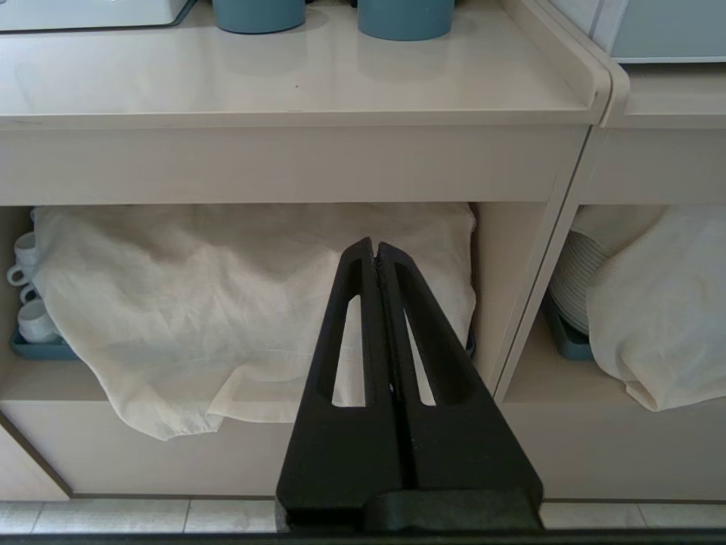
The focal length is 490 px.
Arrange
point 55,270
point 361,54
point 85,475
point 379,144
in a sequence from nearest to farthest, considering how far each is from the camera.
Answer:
point 379,144 < point 361,54 < point 55,270 < point 85,475

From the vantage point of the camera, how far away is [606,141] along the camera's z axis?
48.8 centimetres

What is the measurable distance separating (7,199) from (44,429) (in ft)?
1.713

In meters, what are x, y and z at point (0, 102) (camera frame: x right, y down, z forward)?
(-0.358, -0.168, 0.462)

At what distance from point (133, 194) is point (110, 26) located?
28.1 cm

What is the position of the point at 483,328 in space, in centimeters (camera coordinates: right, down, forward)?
(18.8, 8.7, 78.2)

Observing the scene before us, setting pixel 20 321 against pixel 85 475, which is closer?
pixel 20 321

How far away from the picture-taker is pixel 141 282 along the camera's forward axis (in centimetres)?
76.0

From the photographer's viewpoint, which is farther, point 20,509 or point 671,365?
point 20,509

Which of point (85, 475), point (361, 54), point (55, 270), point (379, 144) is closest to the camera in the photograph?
point (379, 144)

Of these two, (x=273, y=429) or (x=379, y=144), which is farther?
(x=273, y=429)

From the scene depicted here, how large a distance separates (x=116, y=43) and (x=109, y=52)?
1.22 inches

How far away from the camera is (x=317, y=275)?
73.7 cm

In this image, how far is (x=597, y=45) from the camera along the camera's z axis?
51.6 cm

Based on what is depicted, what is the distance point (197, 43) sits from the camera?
0.591 m

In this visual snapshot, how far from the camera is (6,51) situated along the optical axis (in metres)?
0.570

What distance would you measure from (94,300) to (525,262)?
64.7 centimetres

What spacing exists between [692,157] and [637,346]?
0.413 metres

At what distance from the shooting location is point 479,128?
1.545 ft

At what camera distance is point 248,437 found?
0.859 meters

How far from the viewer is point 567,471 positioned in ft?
3.190

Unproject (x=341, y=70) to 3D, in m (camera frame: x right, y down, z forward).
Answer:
(-0.024, -0.217, 0.527)

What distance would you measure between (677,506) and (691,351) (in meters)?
0.480
